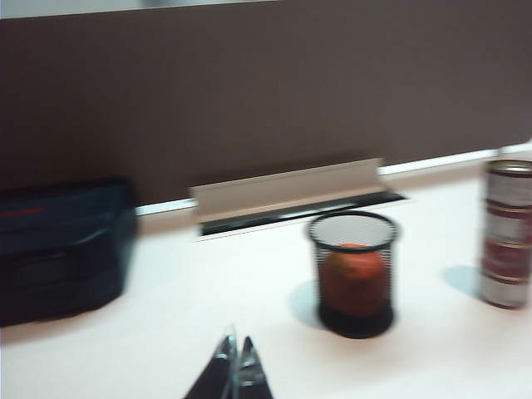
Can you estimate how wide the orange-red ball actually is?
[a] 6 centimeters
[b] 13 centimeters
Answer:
[a] 6 centimeters
